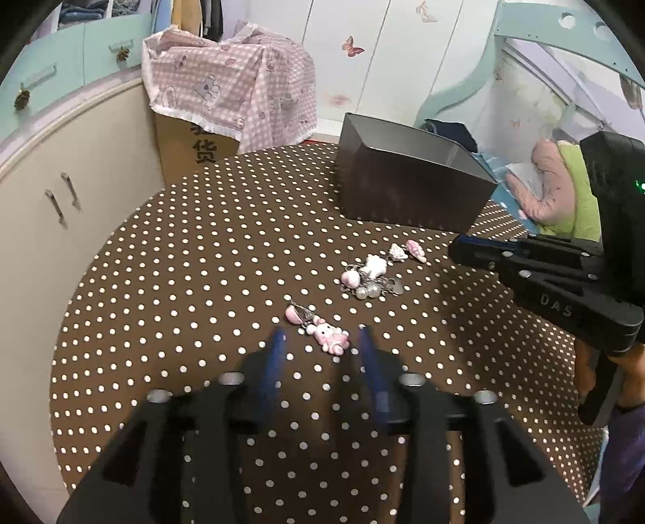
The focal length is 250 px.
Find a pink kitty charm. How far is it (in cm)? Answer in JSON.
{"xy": [413, 246], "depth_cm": 19.4}
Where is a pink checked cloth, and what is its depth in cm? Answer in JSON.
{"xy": [247, 88], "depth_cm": 56.7}
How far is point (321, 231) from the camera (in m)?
0.195
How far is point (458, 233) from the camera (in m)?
0.232
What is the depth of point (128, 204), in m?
0.665
